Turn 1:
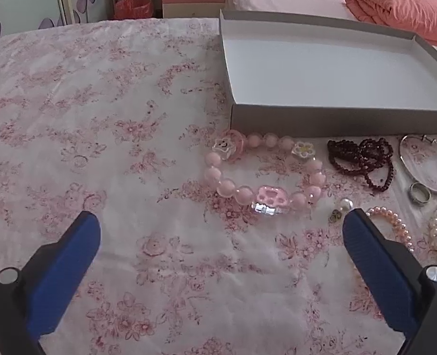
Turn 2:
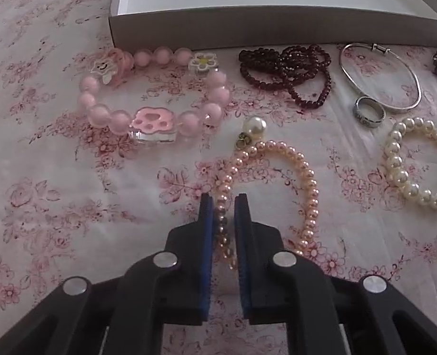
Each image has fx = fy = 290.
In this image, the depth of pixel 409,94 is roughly 0.175 m.
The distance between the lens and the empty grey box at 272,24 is 0.170 m.
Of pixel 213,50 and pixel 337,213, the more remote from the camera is pixel 213,50.
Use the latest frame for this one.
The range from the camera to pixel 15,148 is 0.140 m.
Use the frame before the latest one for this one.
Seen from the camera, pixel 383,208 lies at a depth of 0.191 m.
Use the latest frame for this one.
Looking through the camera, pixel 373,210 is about 0.132 m away.
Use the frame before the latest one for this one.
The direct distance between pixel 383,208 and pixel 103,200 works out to 0.201 m.
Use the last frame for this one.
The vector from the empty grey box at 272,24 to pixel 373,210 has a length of 0.130 m.
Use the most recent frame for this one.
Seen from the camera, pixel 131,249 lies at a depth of 0.120 m.
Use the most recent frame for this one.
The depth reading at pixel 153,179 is 0.137 m.
